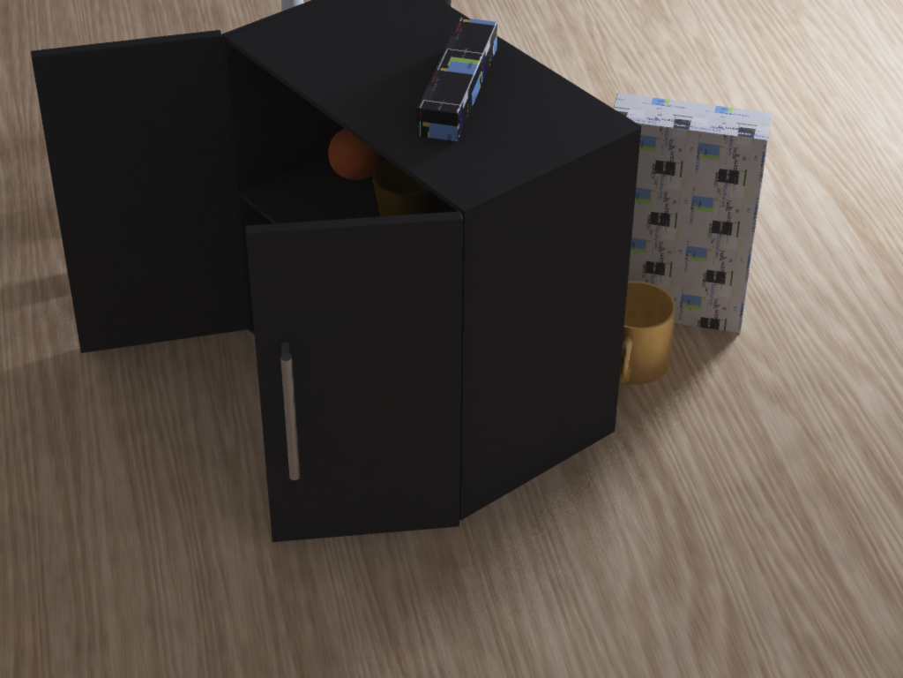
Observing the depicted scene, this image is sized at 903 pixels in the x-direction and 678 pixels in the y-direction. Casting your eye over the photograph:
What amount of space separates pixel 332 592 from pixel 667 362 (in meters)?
0.52

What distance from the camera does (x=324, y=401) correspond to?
1798mm

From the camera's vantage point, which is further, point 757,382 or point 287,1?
point 287,1

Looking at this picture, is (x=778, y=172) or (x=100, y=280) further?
(x=778, y=172)

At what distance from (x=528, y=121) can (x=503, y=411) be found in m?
0.31

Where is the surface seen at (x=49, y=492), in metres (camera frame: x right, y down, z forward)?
(-0.445, 0.169, 1.979)

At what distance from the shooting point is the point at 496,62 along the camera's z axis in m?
1.89

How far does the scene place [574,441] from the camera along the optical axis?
2.02 m

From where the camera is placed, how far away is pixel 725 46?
8.912 feet

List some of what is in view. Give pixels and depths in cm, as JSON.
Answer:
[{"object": "box", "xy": [457, 79], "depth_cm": 179.7}]

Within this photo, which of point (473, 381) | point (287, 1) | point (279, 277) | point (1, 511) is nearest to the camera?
point (279, 277)

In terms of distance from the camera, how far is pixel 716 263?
2.14 m

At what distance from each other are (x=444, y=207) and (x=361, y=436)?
332 millimetres

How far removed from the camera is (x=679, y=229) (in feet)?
6.95

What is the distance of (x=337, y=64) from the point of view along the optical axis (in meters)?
1.88

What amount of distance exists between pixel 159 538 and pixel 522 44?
43.87 inches

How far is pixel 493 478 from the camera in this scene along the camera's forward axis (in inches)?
76.68

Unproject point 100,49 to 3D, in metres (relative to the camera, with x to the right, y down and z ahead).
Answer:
(-0.373, -0.308, 1.905)
